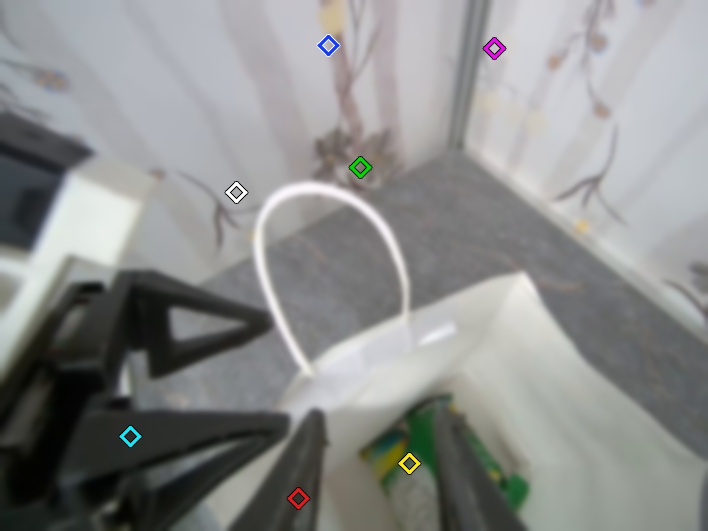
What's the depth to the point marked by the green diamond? 60.8 cm.
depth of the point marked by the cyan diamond 11.6 cm.
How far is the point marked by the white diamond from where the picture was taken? 51.2 cm.
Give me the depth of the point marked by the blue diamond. 42.4 cm.
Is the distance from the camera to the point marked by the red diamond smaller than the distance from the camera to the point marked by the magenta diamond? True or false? True.
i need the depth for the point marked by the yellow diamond 31.6 cm.
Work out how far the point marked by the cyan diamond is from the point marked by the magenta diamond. 65.5 cm.
